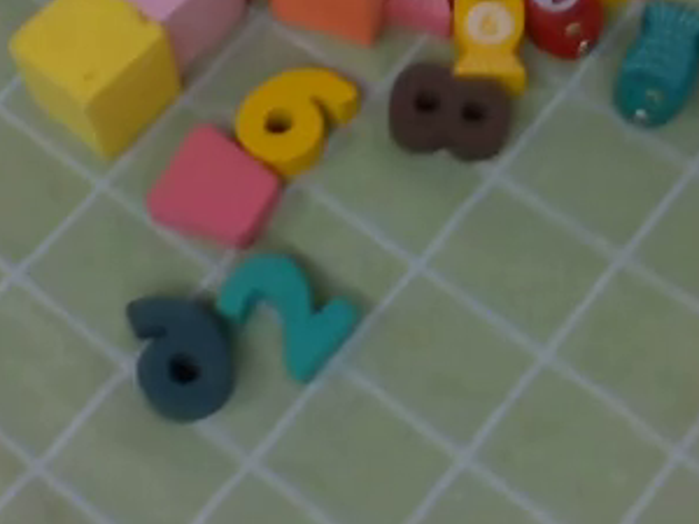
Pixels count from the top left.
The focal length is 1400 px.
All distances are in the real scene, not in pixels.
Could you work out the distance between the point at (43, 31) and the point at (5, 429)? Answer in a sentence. The point at (43, 31) and the point at (5, 429) sit about 12.2 cm from each other.
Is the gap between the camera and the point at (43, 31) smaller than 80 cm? yes
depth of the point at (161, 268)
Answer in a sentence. The point at (161, 268) lies at roughly 44.1 cm from the camera.
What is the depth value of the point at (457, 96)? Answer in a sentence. Looking through the camera, the point at (457, 96) is about 45.5 cm away.
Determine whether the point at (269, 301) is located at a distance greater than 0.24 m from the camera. yes
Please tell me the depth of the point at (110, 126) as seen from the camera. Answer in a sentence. The distance from the camera to the point at (110, 126) is 44.2 cm.
